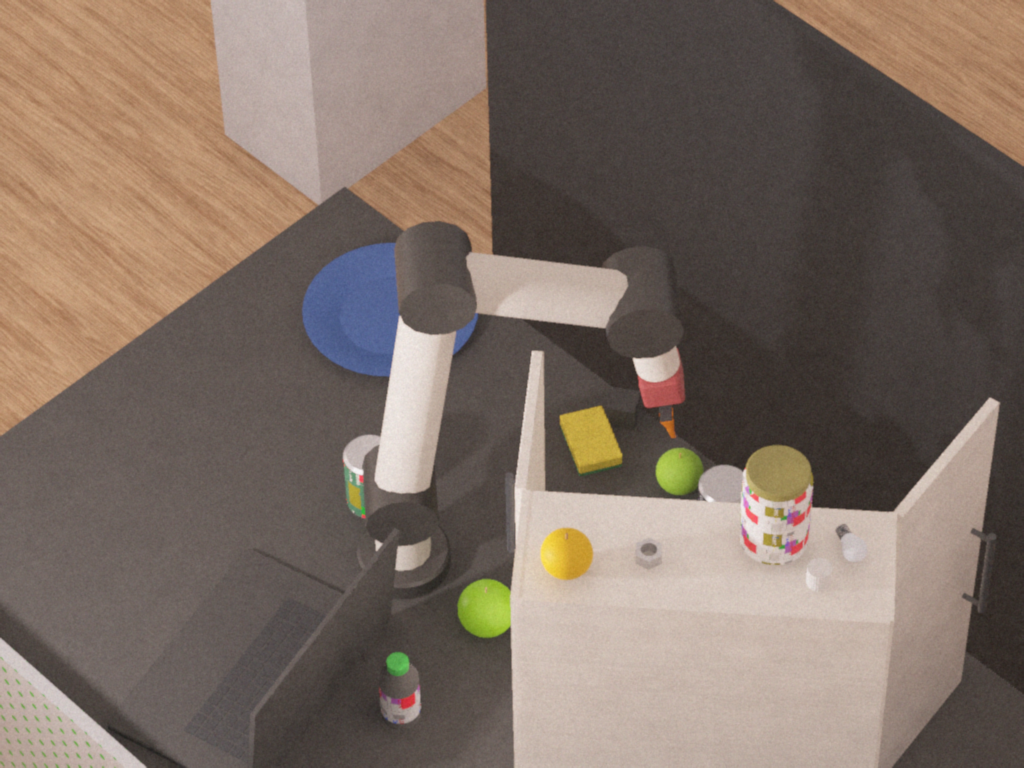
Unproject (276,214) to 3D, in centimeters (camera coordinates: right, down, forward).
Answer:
(-41.9, -30.2, 656.9)

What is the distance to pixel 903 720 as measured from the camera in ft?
16.325

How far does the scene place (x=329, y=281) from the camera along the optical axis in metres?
5.598

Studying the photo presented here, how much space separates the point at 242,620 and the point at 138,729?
8.97 inches

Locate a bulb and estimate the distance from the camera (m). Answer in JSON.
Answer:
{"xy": [851, 544], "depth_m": 4.478}

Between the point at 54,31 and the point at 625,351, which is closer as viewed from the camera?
the point at 625,351

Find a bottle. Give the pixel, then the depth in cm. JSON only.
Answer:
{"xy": [399, 692], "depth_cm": 502.3}

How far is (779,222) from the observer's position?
18.062ft

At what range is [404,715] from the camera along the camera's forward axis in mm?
5065

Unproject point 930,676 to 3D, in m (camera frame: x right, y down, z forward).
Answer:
(0.565, 0.395, 4.985)

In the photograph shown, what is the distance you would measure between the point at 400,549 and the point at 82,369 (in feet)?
4.346

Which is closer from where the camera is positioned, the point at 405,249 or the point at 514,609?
the point at 514,609

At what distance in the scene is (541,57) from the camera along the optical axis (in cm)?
573.7

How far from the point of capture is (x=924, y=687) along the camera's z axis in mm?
4986

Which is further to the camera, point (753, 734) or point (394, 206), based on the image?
point (394, 206)

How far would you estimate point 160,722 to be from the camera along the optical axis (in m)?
5.090

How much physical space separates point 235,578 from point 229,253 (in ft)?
4.487

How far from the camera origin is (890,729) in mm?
4943

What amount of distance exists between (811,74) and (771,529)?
1.003 metres
